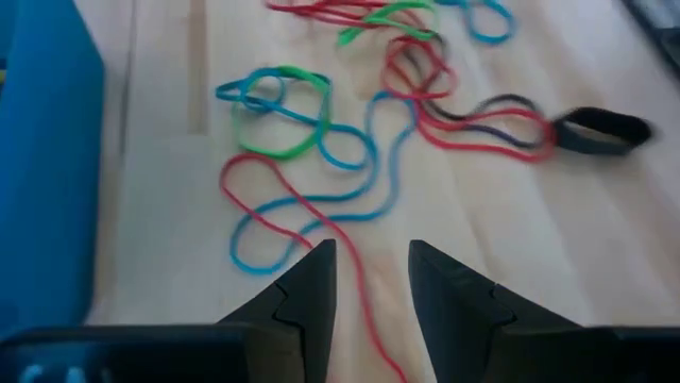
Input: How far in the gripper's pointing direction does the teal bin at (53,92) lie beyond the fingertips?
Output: 4.9 cm or so.
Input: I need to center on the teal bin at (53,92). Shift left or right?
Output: Left!
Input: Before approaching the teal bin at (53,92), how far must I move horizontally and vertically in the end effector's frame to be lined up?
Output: Move 12.9 cm left and 4.7 cm up.
